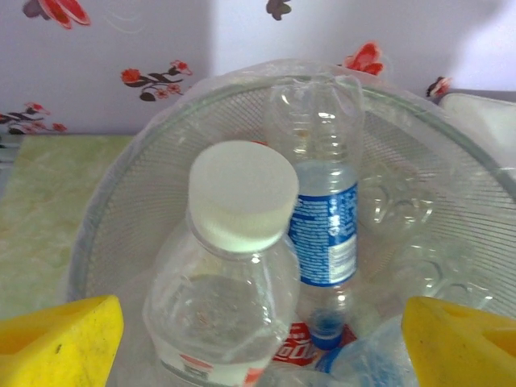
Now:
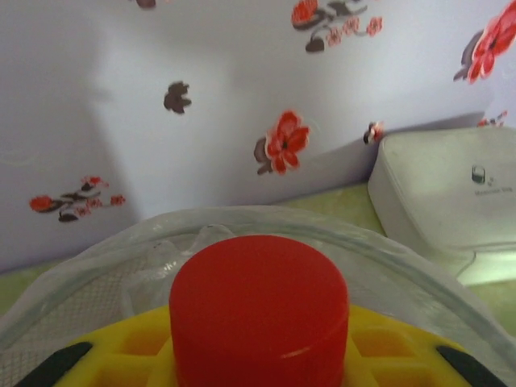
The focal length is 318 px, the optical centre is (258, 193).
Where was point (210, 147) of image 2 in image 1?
[291, 60]
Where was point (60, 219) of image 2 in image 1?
[141, 96]
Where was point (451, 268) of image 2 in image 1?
hidden
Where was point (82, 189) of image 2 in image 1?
[168, 72]
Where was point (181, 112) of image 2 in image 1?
[279, 19]
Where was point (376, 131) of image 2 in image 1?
[442, 86]
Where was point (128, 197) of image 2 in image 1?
hidden
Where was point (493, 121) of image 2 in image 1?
out of view
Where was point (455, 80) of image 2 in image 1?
out of view
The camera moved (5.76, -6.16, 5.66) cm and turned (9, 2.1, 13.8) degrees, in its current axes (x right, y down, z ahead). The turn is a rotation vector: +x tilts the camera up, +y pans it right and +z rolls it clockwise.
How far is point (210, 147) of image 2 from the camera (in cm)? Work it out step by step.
Match in image 1: (291, 60)
Lens distortion: small
Corrected for the turn = (291, 60) rotated by (-9, -2.1, -13.8) degrees = (253, 113)
Disparity in x = 253 - 210 = 43 px
Pixels from centre = 253 - 258 = -5 px
Depth = (focal length * move right - pixels from centre * move ahead) / disparity = (318 * 5.76 - (-5) * 5.66) / 43 = (1831.68 - (-28.3)) / 43 = 1859.98 / 43 = 43.3 cm
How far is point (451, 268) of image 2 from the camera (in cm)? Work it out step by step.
Match in image 1: hidden, so can't triangulate
Estimated depth ~ 39.7 cm
